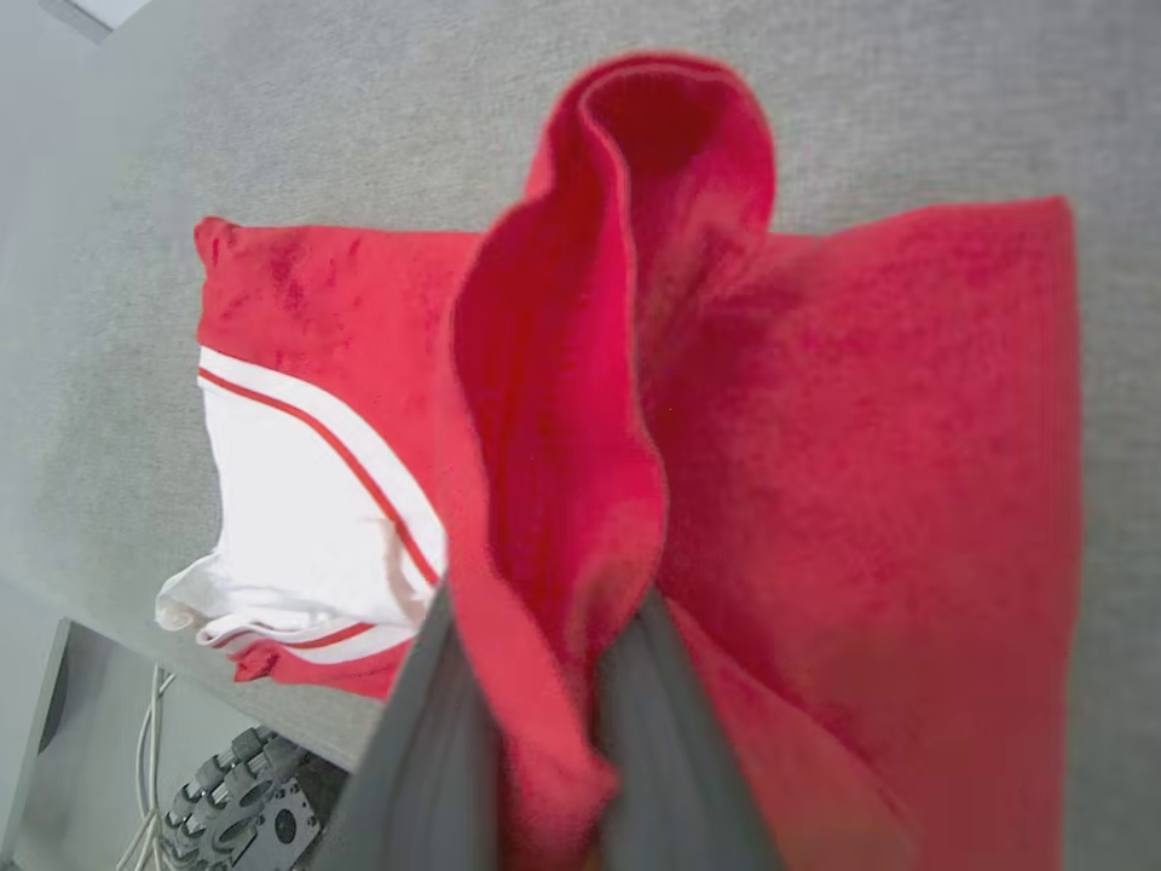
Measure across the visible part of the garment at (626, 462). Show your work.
Real size ≈ 26.5 cm
Endpoints: (217, 462), (1076, 462)
Apparent size = 1076 - 217 = 859 px
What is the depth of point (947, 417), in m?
0.128
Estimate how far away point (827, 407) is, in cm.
13.9
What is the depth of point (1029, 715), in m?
0.113
